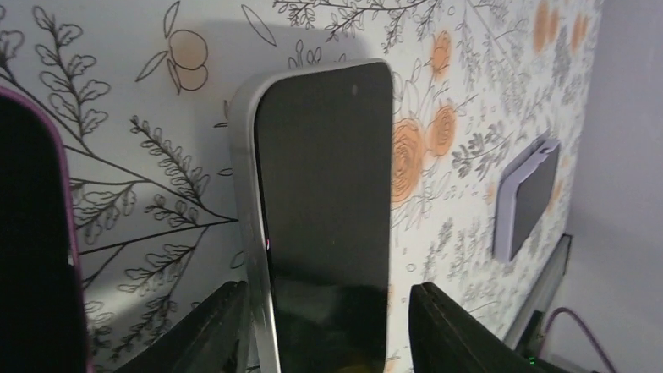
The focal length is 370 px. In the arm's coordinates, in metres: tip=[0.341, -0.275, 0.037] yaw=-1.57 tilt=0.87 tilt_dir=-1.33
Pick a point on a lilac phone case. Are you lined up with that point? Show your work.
Lilac phone case: at (32, 108)
Spot straight below the gripper: (296, 283)
Offset right in the image ≈ -0.049 m
Offset up in the image ≈ 0.052 m
Image right, in the arm's axes = (cos(yaw), sin(yaw)) = (cos(-1.57), sin(-1.57)) = (0.001, -1.000)
Image up, in the arm's axes = (-sin(yaw), cos(yaw)) = (1.000, 0.001)
Move = offset right × image right + offset up × image up = -0.049 × (0.001, -1.000) + 0.052 × (1.000, 0.001) = (0.052, 0.049) m
Target = tip + move = (0.341, -0.275) + (0.052, 0.049) = (0.393, -0.226) m
Distance to move = √(0.052² + 0.049²) = 0.071 m
Lined up (within 0.02 m)? 0.071 ≥ 0.02, so no
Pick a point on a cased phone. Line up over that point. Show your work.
Cased phone: at (528, 184)
Spot straight below the gripper: (296, 283)
Offset right in the image ≈ 0.254 m
Offset up in the image ≈ -0.032 m, after correcting for the viewing angle (in raw pixels, the point is above the landing spot)
Image right, in the arm's axes = (cos(yaw), sin(yaw)) = (cos(-1.57), sin(-1.57)) = (0.001, -1.000)
Image up, in the arm's axes = (-sin(yaw), cos(yaw)) = (1.000, 0.001)
Move = offset right × image right + offset up × image up = 0.254 × (0.001, -1.000) + (-0.032) × (1.000, 0.001) = (-0.032, -0.254) m
Target = tip + move = (0.341, -0.275) + (-0.032, -0.254) = (0.309, -0.529) m
Distance to move = √((-0.032)² + (-0.254)²) = 0.256 m
Lined up to begin with (within 0.02 m)? 0.256 ≥ 0.02, so no
